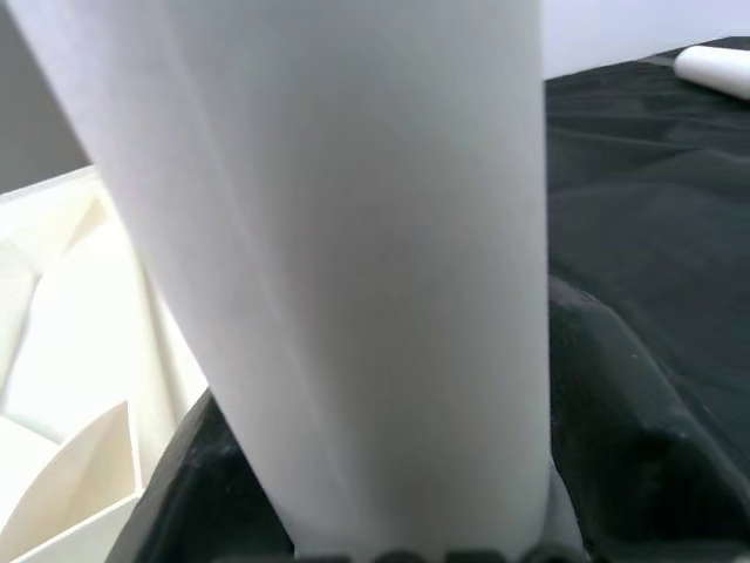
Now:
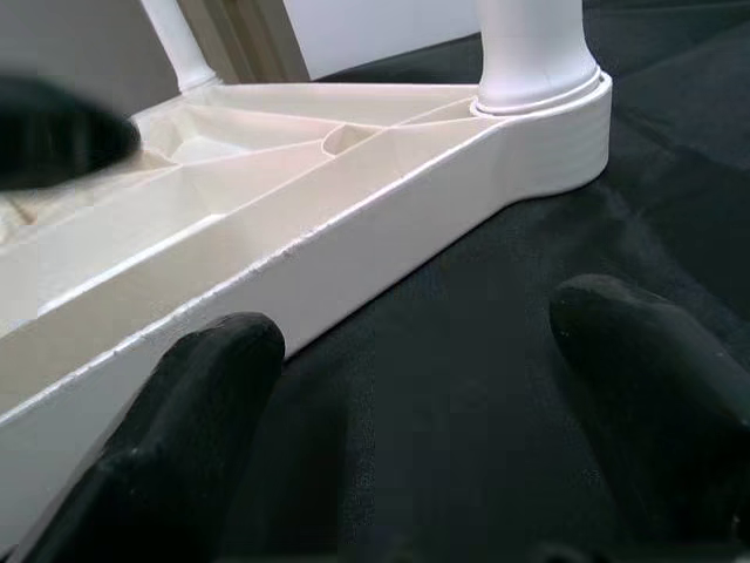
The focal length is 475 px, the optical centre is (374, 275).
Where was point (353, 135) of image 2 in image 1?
hidden
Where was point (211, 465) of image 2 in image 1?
on the gripper
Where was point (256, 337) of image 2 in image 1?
on the gripper
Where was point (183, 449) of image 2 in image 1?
on the gripper
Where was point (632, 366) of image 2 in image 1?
on the gripper
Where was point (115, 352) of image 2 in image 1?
out of view
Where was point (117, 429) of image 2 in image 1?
on the gripper
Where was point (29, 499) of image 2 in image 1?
out of view
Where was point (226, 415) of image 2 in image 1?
on the gripper
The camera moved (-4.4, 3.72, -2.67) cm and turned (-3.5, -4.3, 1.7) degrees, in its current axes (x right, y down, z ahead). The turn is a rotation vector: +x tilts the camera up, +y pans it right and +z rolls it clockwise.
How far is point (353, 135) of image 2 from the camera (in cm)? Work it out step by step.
Match in image 1: hidden, so can't triangulate
Depth by eye ≈ 20.5 cm
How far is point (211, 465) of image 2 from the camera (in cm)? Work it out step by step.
Match in image 1: it moves with the camera, so can't triangulate
Depth by eye ≈ 6.8 cm
